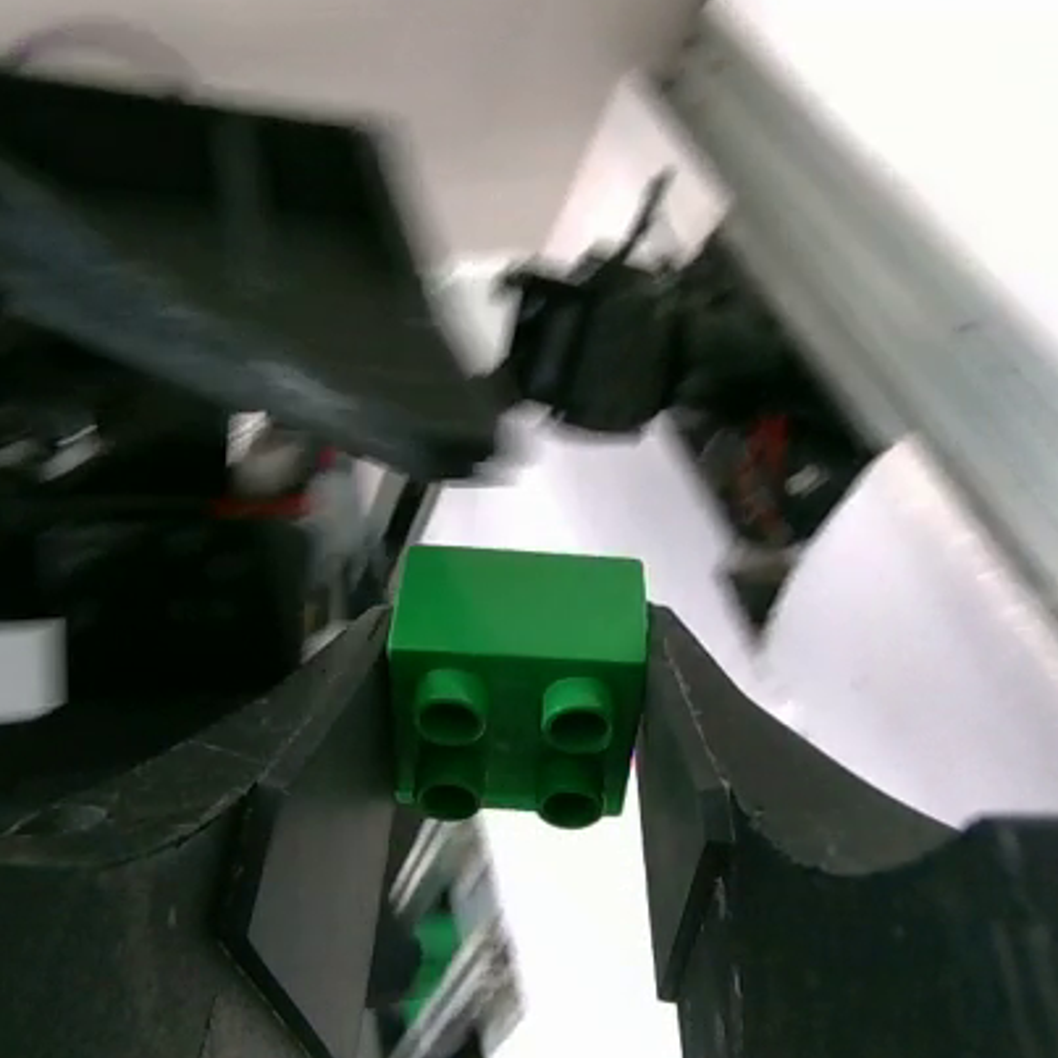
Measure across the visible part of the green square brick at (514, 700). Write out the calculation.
Actual size ≈ 3.4 cm
Opposite edges: (507, 806), (524, 552)
Apparent size = √((524 − 507)² + (806 − 552)²) = 255 px
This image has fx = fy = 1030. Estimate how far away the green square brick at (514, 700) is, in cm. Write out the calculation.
Distance from the camera = focal length × actual size ÷ apparent size = 1030 × 3.4 ÷ 255 = 13.7 cm
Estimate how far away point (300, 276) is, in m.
0.134
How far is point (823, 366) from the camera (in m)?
0.513
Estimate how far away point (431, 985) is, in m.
0.850
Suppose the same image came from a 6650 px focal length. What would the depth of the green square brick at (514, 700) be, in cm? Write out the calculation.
Distance from the camera = focal length × actual size ÷ apparent size = 6650 × 3.4 ÷ 255 = 88.7 cm
